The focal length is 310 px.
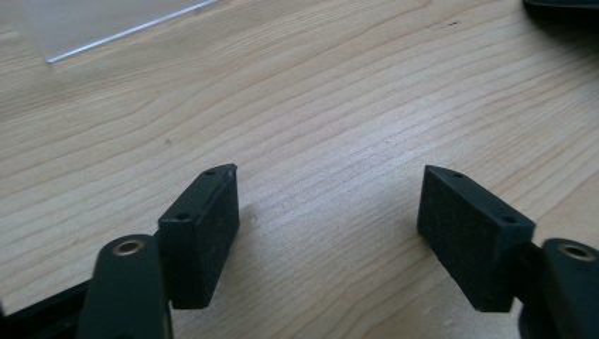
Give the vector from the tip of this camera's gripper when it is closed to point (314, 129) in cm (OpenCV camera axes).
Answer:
(-0.4, -2.4, 1.4)

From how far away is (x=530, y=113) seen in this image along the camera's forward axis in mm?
132

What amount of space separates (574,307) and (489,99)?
111 mm

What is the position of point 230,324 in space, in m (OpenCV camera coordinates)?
(-0.021, 0.047, 0.092)

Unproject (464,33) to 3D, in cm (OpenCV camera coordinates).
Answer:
(8.5, -7.1, 15.8)

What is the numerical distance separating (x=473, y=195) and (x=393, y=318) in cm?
4.6

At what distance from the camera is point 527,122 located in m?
0.129

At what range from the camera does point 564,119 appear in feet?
0.426

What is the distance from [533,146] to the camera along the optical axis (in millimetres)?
123

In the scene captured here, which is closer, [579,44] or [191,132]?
[191,132]

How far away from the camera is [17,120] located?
13.1 cm

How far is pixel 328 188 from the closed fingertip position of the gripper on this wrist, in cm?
0.2

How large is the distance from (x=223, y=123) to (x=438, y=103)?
9.4cm

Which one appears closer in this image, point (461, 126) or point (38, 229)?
point (38, 229)

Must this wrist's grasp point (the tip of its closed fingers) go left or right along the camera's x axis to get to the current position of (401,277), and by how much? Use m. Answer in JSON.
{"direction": "right", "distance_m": 0.023}

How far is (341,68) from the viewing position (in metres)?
0.145

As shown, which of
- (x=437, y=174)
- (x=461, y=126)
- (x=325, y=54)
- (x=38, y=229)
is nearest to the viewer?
(x=437, y=174)

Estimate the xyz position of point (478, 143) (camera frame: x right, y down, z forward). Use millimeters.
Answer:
(73, -11, 124)

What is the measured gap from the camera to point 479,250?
0.067 metres

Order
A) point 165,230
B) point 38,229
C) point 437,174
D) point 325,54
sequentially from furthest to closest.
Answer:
1. point 325,54
2. point 38,229
3. point 437,174
4. point 165,230

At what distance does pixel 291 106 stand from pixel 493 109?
88mm

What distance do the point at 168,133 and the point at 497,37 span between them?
16.8 cm

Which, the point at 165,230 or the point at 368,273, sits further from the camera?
the point at 368,273

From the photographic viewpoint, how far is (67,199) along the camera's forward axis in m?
0.112

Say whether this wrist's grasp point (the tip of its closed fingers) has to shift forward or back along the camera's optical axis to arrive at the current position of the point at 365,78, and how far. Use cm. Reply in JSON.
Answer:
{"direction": "forward", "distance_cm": 2.9}

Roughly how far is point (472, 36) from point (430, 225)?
122 millimetres

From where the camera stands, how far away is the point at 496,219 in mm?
63
